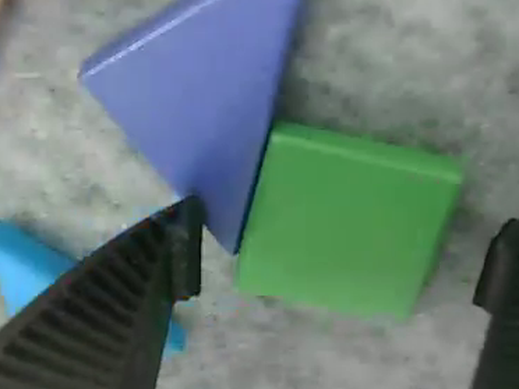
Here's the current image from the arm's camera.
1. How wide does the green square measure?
approximately 1.3 inches
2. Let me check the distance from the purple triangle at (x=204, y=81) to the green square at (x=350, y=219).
approximately 1.4 inches
